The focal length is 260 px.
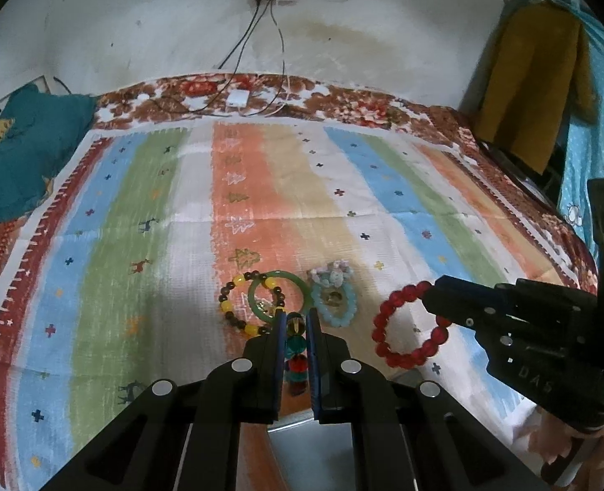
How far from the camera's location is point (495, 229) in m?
0.536

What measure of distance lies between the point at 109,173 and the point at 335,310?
0.514 m

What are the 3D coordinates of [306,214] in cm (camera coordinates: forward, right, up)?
(41.6, 0.8, 5.1)

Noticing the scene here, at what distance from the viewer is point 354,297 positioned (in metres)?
0.318

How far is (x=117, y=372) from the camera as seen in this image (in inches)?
7.36

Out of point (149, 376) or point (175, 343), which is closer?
point (149, 376)

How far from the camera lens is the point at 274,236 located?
14.51 inches

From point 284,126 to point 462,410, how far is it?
72.9 centimetres

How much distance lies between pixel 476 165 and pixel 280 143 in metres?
0.854

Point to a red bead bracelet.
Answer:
[405,326]

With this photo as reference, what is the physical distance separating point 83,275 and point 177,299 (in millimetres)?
154

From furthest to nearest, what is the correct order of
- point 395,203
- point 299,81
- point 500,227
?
point 299,81, point 500,227, point 395,203

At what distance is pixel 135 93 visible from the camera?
67.2 cm

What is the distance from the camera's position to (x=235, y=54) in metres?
0.764

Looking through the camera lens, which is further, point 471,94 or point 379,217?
point 471,94

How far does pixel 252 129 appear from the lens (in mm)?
618

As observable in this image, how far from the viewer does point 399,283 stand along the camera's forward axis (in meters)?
0.347

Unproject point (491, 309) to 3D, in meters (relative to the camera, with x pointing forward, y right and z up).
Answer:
(0.109, 0.104, -0.034)

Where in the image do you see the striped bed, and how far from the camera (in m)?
(145, 229), 0.328 m
